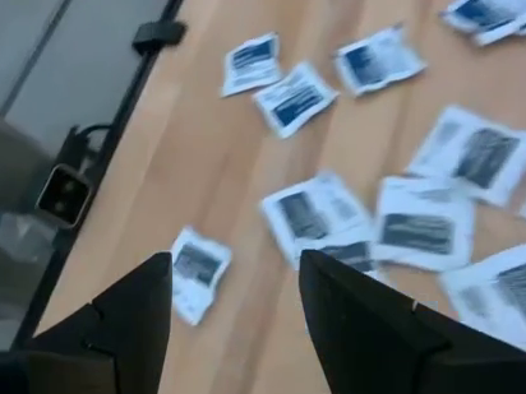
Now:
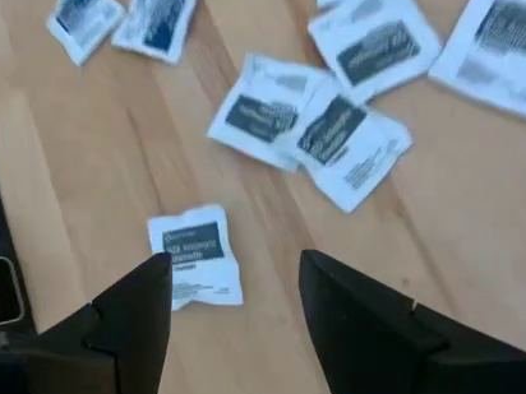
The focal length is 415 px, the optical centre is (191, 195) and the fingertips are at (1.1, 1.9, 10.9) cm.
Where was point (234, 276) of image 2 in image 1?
[204, 305]
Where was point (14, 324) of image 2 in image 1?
[65, 227]
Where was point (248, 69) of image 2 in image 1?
[322, 177]
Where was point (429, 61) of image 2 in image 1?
[449, 267]
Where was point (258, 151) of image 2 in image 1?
[284, 237]
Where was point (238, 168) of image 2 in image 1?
[263, 238]
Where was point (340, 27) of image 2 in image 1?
[407, 195]
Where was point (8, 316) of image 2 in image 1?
[66, 217]
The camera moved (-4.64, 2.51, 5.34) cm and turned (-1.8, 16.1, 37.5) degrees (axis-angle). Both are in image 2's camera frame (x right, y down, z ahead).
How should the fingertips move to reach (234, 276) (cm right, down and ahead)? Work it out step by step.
In image 1: (204, 305)
Lens distortion: small
With the camera's turn undone = (204, 305) rotated by (1.8, -16.1, -37.5) degrees = (155, 299)
Disparity in x = 155 - 234 = -79 px
Pixels from centre = 155 - 191 = -36 px
Depth = (focal length × move right - pixels from centre × move ahead) / disparity = (415 × (-4.64) - (-36) × 5.34) / (-79) = (-1925.6 - (-192.24)) / (-79) = -1733.36 / (-79) = 21.9 cm
Right of the camera = (x - centre x) × depth / focal length = (234 - 191) × 21.9 / 415 = 2.3 cm
Down from the camera = (y - centre y) × depth / focal length = (276 - 195) × 21.9 / 415 = 4.3 cm
From the fingertips = (right, down, depth) - fingertips = (2.3, 4.3, 21.9) - (1.1, 1.9, 10.9) = (1.2, 2.4, 11.0) cm
Between the fingers? no
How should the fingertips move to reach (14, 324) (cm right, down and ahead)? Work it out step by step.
In image 1: (65, 227)
Lens distortion: small
With the camera's turn undone = (65, 227) rotated by (1.8, -16.1, -37.5) degrees = (-18, 336)
Disparity in x = -18 - 14 = -32 px
Pixels from centre = -18 - 191 = -209 px
Depth = (focal length × move right - pixels from centre × move ahead) / disparity = (415 × (-4.64) - (-209) × 5.34) / (-32) = (-1925.6 - (-1116.06)) / (-32) = -809.54 / (-32) = 25.3 cm
Right of the camera = (x - centre x) × depth / focal length = (14 - 191) × 25.3 / 415 = -10.8 cm
Down from the camera = (y - centre y) × depth / focal length = (324 - 195) × 25.3 / 415 = 7.9 cm
From the fingertips = (right, down, depth) - fingertips = (-10.8, 7.9, 25.3) - (1.1, 1.9, 10.9) = (-11.9, 6.0, 14.4) cm
Between the fingers? no
